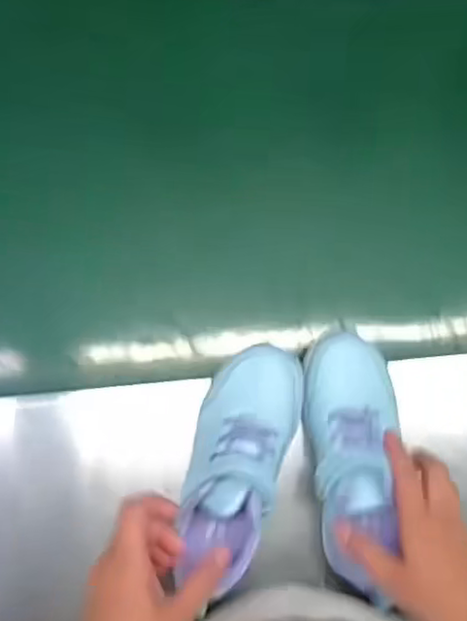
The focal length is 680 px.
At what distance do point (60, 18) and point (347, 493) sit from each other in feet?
2.011

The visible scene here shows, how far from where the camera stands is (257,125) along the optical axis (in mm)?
893

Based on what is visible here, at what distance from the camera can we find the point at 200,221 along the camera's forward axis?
0.904 metres

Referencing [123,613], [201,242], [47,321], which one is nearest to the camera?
[123,613]

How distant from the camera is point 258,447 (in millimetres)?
522

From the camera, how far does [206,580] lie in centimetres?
45.1

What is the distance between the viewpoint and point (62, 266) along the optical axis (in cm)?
83.0

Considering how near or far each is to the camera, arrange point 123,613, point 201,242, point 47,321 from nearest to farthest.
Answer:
point 123,613, point 47,321, point 201,242

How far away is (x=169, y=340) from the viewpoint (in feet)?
2.962

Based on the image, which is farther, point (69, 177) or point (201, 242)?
point (201, 242)

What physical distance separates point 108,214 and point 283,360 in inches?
15.42

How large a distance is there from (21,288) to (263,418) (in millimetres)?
393

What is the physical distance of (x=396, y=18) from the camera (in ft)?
2.718

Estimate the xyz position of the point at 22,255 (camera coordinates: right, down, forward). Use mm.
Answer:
(-243, -63, 795)

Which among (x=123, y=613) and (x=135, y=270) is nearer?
(x=123, y=613)

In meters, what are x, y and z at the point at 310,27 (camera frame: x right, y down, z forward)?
(0.096, -0.351, 0.843)

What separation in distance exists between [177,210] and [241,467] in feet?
1.509

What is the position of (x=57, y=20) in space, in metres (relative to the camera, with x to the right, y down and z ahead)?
(-0.199, -0.329, 0.782)

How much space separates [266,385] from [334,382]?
58 millimetres

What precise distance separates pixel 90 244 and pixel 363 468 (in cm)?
47.5

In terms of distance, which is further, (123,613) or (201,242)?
(201,242)

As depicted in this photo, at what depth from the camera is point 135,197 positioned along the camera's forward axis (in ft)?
2.844

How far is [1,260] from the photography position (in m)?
0.779
